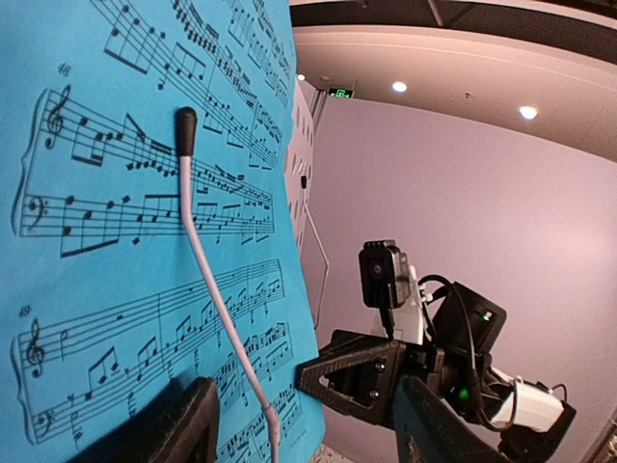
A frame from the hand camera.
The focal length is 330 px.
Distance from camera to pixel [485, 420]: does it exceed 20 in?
nope
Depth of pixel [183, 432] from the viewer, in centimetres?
6.4 cm
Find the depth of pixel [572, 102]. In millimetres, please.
1830 mm
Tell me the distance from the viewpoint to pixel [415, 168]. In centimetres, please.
76.8 cm
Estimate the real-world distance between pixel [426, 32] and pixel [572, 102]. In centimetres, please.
127.3 cm
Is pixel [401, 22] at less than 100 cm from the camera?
nope
